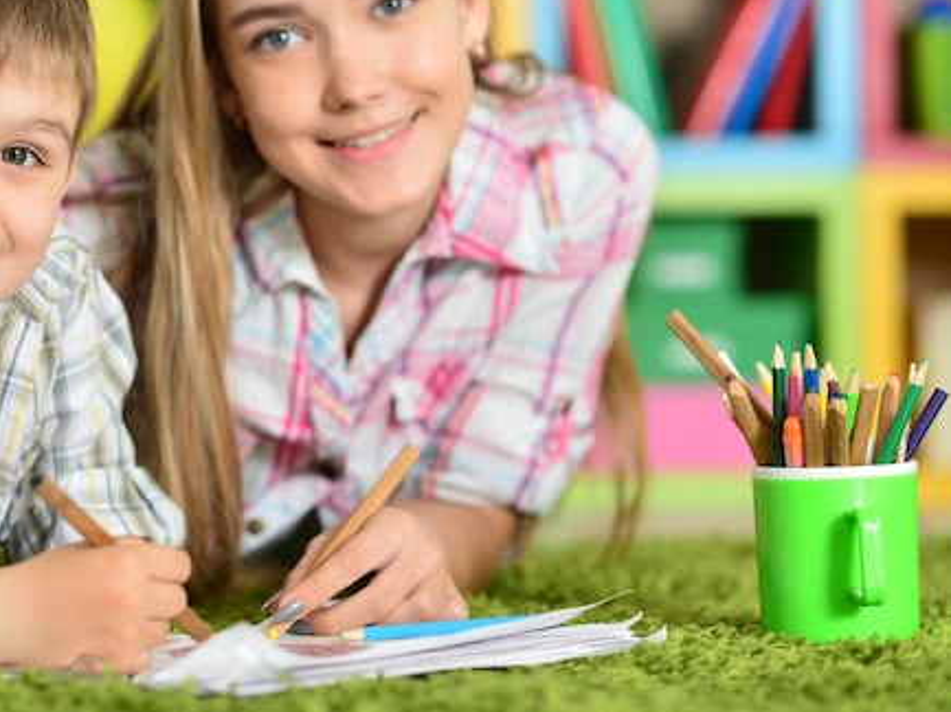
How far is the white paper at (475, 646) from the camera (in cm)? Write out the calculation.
Edge pixels: (139, 673), (667, 633)
Actual size across the view ≈ 28.0 cm
Apparent size = sqrt((667 - 139)^2 + (673 - 633)^2) = 530 px
Focal length ≈ 1810 px
Depth = focal length * actual size / apparent size = 1810 * 28.0 / 530 = 95.6 cm
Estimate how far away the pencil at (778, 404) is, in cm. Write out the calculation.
Edge pixels: (779, 344), (779, 465)
Actual size across the view ≈ 7.1 cm
Apparent size = 465 - 344 = 121 px
Depth = focal length * actual size / apparent size = 1810 * 7.1 / 121 = 106.2 cm
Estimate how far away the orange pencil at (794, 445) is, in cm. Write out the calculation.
Edge pixels: (791, 416), (794, 468)
Actual size across the view ≈ 3.0 cm
Apparent size = sqrt((794 - 791)^2 + (468 - 416)^2) = 52 px
Depth = focal length * actual size / apparent size = 1810 * 3.0 / 52 = 104.4 cm
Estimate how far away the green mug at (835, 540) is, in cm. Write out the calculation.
Edge pixels: (833, 466), (833, 641)
Actual size across the view ≈ 10.0 cm
Apparent size = 641 - 466 = 175 px
Depth = focal length * actual size / apparent size = 1810 * 10.0 / 175 = 103.4 cm
